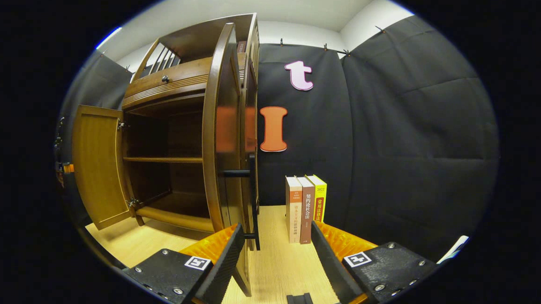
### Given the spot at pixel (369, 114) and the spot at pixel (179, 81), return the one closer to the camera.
the spot at pixel (179, 81)

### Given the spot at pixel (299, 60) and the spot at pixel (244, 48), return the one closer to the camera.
the spot at pixel (244, 48)

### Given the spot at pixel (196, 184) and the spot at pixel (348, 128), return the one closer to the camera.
the spot at pixel (196, 184)

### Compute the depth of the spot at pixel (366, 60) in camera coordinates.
approximately 28.2 inches

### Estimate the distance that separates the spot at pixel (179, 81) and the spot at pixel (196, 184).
approximately 23.5 inches

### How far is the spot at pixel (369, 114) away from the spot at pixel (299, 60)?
approximately 25.9 inches

